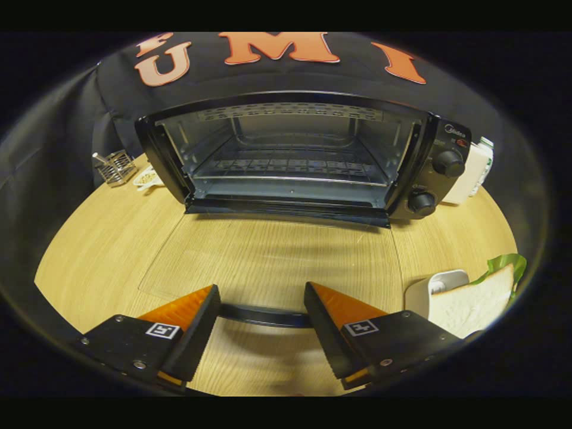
| the wooden table at x=101, y=251 camera distance | 26 centimetres |
| depth margin point x=389, y=242 over point x=286, y=296 | 4 centimetres |
| point x=255, y=109 camera depth | 16 centimetres |
| Euclidean the wooden table at x=101, y=251–point x=287, y=305 | 39 centimetres |
| farther item, point x=151, y=121 vs point x=193, y=319 | point x=151, y=121 |
| camera-to-point x=157, y=118 distance | 17 centimetres |
| point x=287, y=305 distance from viewpoint | 19 centimetres |
